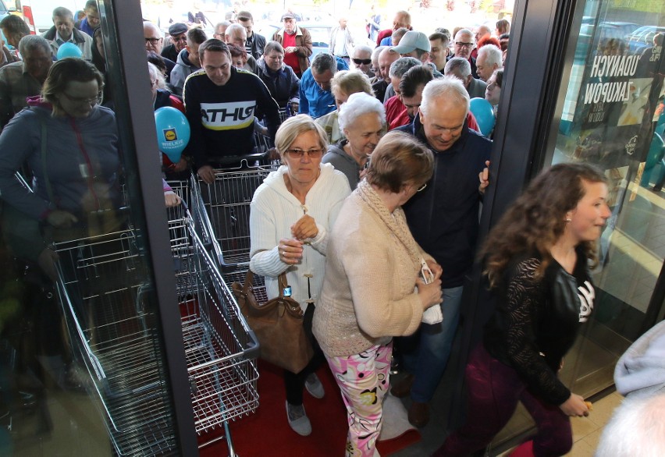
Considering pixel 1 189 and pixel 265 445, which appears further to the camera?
pixel 265 445

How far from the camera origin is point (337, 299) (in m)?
1.92

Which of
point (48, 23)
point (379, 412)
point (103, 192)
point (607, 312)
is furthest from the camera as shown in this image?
point (607, 312)

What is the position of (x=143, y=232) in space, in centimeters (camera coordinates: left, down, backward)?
(48, 1, -121)

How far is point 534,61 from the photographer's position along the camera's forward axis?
1.81 m

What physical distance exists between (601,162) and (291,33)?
21.3ft

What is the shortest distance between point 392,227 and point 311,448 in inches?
58.3

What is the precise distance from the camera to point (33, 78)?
1.00 m

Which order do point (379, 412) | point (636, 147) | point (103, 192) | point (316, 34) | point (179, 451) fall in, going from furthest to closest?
point (316, 34)
point (636, 147)
point (379, 412)
point (179, 451)
point (103, 192)

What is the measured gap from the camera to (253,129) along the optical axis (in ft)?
12.8

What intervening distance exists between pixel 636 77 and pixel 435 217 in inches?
43.9

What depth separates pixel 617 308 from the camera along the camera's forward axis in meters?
2.99

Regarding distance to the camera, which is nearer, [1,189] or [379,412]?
[1,189]

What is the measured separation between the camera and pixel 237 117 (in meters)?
3.72

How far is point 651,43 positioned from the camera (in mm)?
2146

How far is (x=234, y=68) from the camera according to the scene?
3.75m

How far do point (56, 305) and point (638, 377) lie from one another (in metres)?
1.60

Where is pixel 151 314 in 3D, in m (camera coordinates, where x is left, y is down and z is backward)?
(0.51, 0.24, -1.35)

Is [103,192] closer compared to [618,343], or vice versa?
[103,192]

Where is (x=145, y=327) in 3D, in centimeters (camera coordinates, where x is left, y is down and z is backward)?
(56, 29, -142)

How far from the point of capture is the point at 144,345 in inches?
57.6

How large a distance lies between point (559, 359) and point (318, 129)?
1411 millimetres

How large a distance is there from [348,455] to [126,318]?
129 centimetres
